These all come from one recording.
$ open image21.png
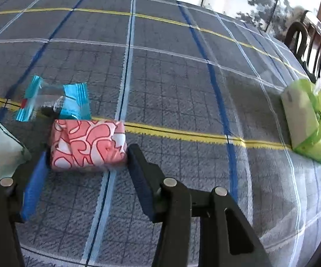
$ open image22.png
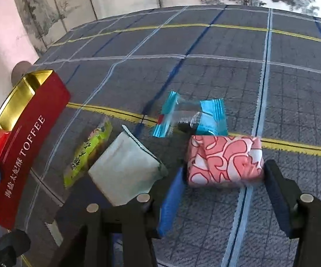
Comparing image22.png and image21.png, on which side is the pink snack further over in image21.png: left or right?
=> Left.
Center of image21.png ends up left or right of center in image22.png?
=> Right.
